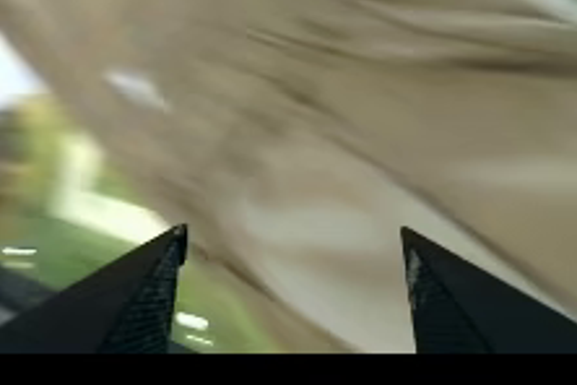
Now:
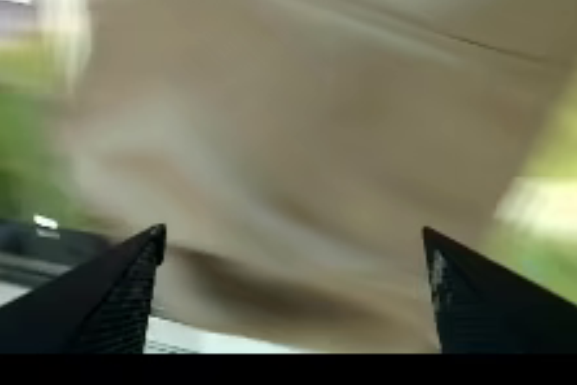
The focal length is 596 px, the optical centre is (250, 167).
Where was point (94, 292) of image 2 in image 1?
on the gripper
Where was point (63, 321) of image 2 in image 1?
on the gripper
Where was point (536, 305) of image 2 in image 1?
on the gripper
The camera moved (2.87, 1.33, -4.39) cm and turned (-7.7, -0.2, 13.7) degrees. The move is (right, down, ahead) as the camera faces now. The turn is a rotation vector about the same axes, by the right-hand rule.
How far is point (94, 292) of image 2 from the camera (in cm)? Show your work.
In image 1: it moves with the camera, so can't triangulate
Estimated depth ~ 12.9 cm
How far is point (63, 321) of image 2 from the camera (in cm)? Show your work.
In image 1: it moves with the camera, so can't triangulate
Estimated depth ~ 11.6 cm
